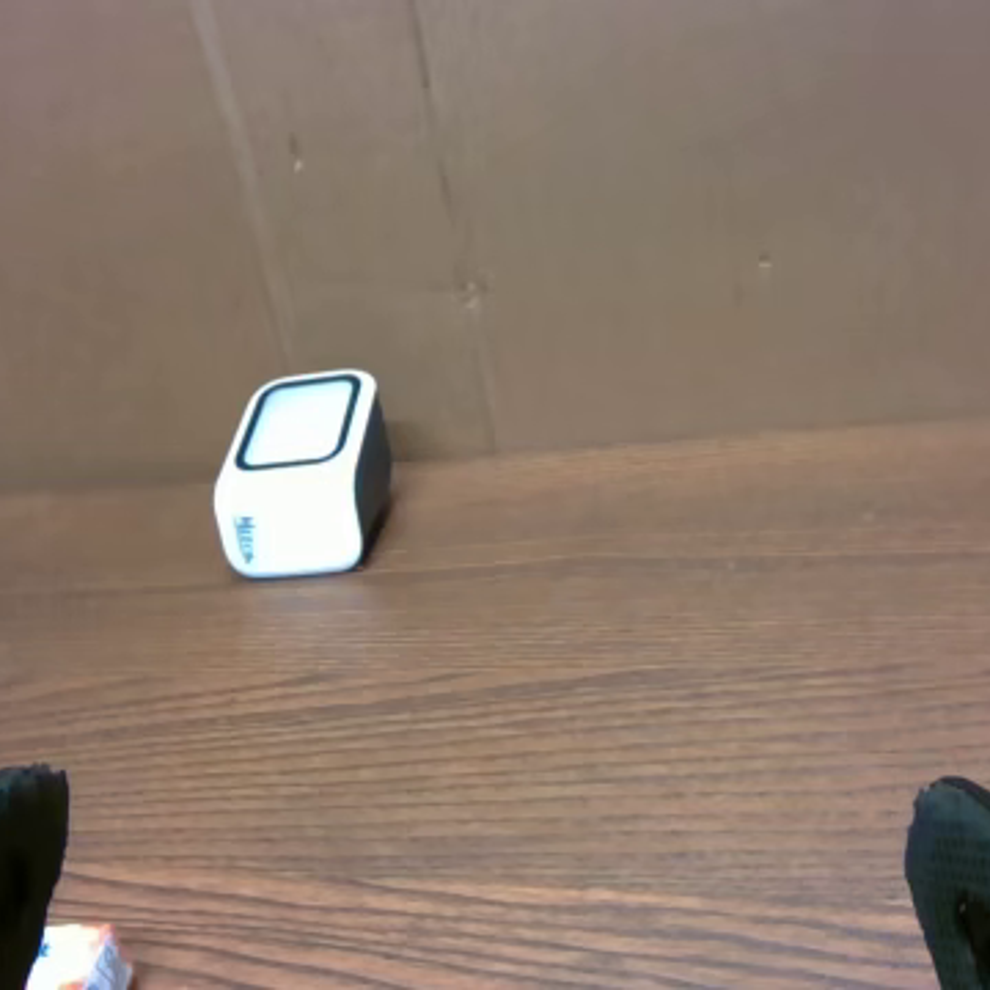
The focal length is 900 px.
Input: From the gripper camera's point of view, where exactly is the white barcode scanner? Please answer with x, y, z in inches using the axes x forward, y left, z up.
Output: (20.4, 4.2, -0.1)
